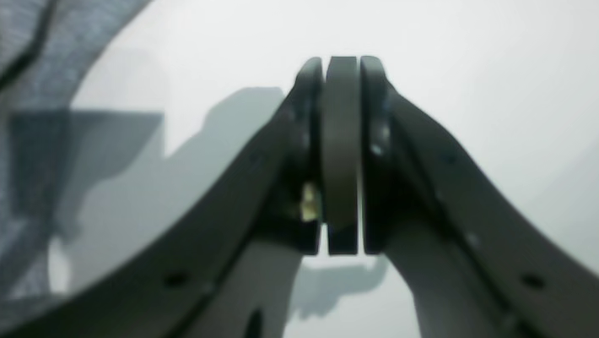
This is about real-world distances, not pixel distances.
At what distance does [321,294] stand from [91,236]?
0.09 metres

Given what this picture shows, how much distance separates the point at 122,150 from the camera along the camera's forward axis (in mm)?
163

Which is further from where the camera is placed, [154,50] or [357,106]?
[154,50]

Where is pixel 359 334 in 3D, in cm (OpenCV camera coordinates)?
(2.8, 7.2, 21.1)

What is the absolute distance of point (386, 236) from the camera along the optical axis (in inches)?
3.78

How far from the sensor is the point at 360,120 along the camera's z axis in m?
0.09

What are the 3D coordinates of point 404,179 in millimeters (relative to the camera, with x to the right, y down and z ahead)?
(19, 2, 82)

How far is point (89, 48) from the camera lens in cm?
15.1

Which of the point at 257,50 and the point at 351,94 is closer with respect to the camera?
the point at 351,94

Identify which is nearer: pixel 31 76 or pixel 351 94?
pixel 351 94

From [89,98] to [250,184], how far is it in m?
0.10

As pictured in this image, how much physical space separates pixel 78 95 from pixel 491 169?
17.0 centimetres

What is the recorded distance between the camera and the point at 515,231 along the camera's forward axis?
0.06 metres

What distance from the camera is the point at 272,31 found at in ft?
0.55

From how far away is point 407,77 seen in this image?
0.19 m

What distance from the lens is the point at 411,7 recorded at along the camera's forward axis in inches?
7.03

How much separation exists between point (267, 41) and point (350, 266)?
99 mm

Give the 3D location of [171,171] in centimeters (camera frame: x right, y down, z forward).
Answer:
(-4.2, 0.0, 16.9)

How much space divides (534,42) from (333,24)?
0.338 ft

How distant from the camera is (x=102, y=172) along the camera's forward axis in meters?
0.16

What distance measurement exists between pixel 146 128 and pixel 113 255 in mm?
44
